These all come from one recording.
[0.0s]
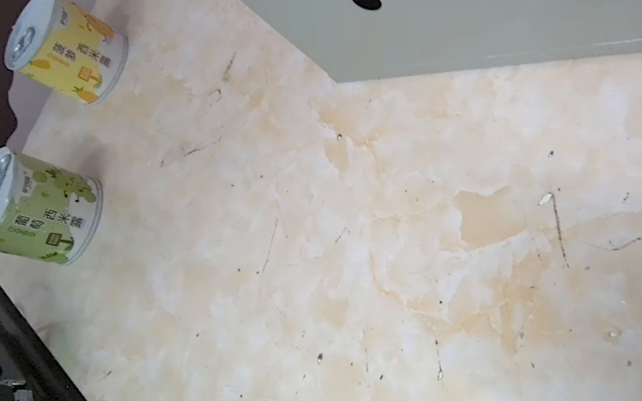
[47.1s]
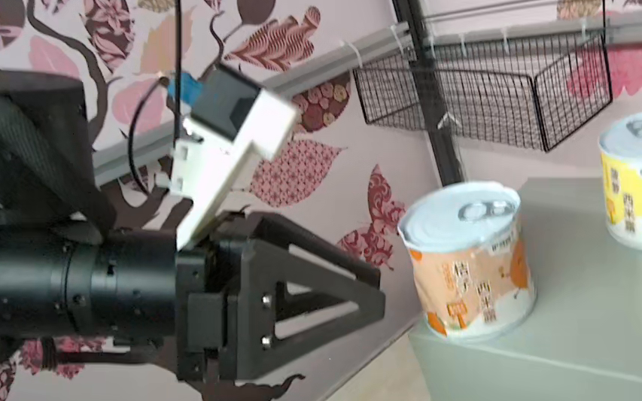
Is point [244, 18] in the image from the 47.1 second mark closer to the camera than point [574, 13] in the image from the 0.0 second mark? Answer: no
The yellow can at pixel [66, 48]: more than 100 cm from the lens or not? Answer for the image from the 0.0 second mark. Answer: no
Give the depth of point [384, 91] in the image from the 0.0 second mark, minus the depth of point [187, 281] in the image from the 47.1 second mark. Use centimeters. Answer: 4.1
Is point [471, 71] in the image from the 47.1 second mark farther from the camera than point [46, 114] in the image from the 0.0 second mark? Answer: yes
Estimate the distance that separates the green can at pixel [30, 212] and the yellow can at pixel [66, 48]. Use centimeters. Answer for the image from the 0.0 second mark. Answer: 14.6
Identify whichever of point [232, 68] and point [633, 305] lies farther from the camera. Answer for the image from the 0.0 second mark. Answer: point [232, 68]
